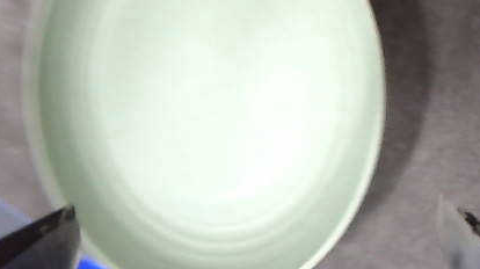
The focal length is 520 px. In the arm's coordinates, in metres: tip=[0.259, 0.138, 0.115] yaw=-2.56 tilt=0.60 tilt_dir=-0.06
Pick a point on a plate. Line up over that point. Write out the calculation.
Plate: pixel (210, 80)
Going straight down, the gripper lands at: (363, 180)
Gap right in the image ≈ -0.087 m
Gap up in the image ≈ 0.041 m
Image right, in the arm's axes = (cos(yaw), sin(yaw)) = (cos(-2.56), sin(-2.56)) = (-0.836, -0.549)
Image up, in the arm's axes = (-sin(yaw), cos(yaw)) = (0.549, -0.836)
Move = gap right × image right + gap up × image up = -0.087 × (-0.836, -0.549) + 0.041 × (0.549, -0.836) = (0.095, 0.013) m
Target = tip + move = (0.259, 0.138) + (0.095, 0.013) = (0.354, 0.151) m
Length of the move = √(0.095² + 0.013²) = 0.096 m
Lined up to begin with (within 0.02 m)? 0.096 ≥ 0.02, so no
